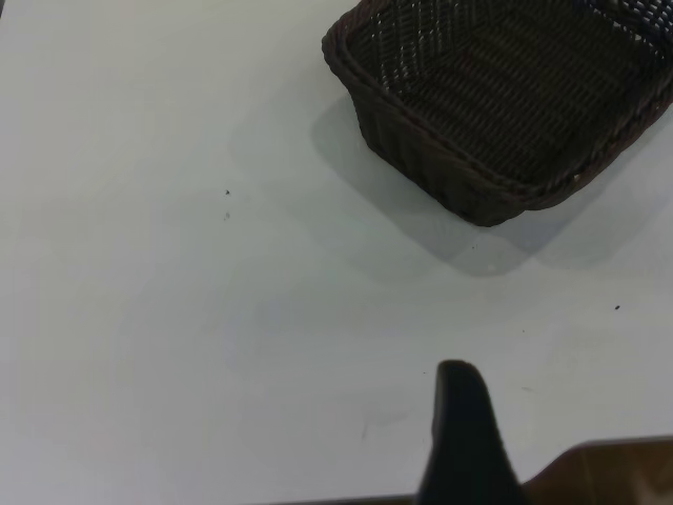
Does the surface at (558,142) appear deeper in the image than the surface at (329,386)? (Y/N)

Y

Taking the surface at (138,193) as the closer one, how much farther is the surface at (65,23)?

79 mm

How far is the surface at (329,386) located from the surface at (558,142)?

256 mm

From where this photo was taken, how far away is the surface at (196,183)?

505 mm

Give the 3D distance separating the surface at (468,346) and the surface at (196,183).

242 mm

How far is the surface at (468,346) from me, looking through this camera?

443 mm

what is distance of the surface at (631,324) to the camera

450 mm

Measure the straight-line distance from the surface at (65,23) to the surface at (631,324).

531 mm

